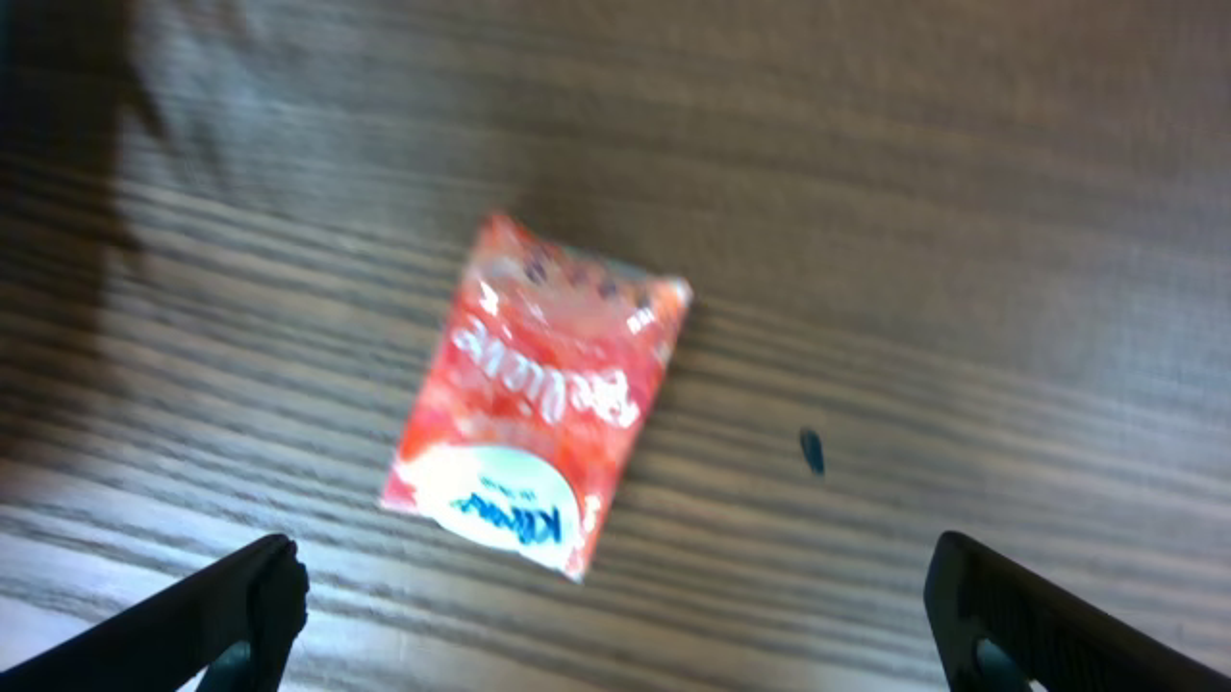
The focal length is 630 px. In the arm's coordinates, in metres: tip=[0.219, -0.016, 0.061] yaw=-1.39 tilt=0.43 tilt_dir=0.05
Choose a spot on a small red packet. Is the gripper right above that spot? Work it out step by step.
Small red packet: pixel (562, 327)
Where the gripper would land: (600, 492)
Offset right in the picture ≈ -0.009 m
Offset up in the picture ≈ 0.036 m
Picture right, in the arm's axes = (cos(yaw), sin(yaw)) = (cos(-1.39), sin(-1.39)) = (0.180, -0.984)
Picture up, in the arm's axes = (-sin(yaw), cos(yaw)) = (0.984, 0.180)
Move = offset right · picture right + offset up · picture up = -0.009 · (0.180, -0.984) + 0.036 · (0.984, 0.180) = (0.034, 0.015) m
New position = tip + move = (0.219, -0.016) + (0.034, 0.015) = (0.253, -0.001) m
Distance to move = √(0.034² + 0.015²) = 0.037 m
Lined up (within 0.02 m)? 0.037 ≥ 0.02, so no
